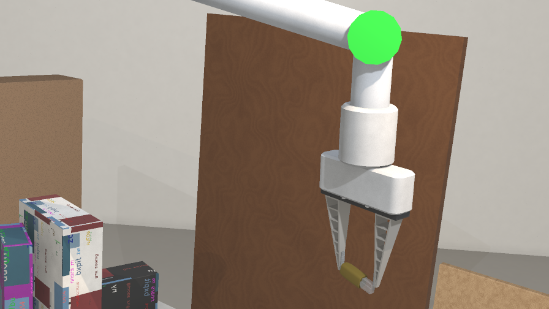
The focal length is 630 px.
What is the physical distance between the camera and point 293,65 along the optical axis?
1314 mm

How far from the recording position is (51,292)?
0.954 metres

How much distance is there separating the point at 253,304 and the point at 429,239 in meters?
0.483

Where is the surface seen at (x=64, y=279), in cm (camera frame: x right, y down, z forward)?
(-30.6, 18.2, 92.1)

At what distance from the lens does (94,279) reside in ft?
3.136

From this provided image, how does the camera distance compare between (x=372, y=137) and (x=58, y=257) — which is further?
(x=58, y=257)

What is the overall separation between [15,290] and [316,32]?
1.976 ft

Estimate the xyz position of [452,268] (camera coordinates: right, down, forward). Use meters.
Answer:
(0.703, 0.449, 2.495)

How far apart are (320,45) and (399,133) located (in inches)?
9.59

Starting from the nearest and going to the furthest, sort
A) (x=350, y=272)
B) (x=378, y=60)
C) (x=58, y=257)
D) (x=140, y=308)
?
(x=378, y=60)
(x=350, y=272)
(x=58, y=257)
(x=140, y=308)

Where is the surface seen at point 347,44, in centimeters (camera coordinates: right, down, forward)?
(7.3, -11.0, 63.2)

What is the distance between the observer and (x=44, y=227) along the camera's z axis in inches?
37.38

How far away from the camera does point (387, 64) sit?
0.631 m

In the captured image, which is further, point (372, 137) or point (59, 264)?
point (59, 264)

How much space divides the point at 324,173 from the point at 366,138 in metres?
0.083

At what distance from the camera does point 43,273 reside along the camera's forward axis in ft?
3.175

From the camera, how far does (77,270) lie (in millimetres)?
932

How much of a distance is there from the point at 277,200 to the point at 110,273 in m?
0.431

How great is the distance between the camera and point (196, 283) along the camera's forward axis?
1573 mm

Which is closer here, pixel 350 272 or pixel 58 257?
pixel 350 272

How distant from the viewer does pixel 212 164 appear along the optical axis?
1487 millimetres

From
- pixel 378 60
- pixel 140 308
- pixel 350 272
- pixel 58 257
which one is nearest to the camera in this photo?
pixel 378 60

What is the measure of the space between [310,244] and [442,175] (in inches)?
13.39
